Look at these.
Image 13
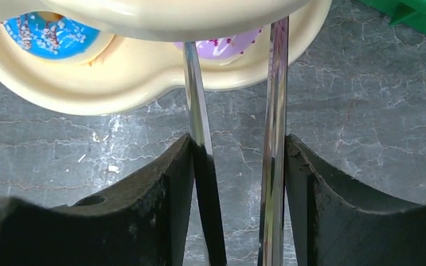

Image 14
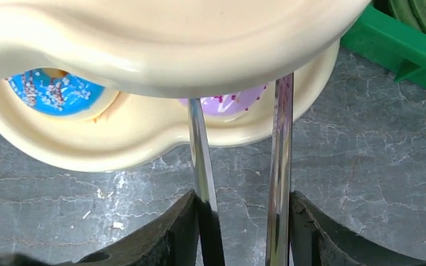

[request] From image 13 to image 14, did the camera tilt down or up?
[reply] up
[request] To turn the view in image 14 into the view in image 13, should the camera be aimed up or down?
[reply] down
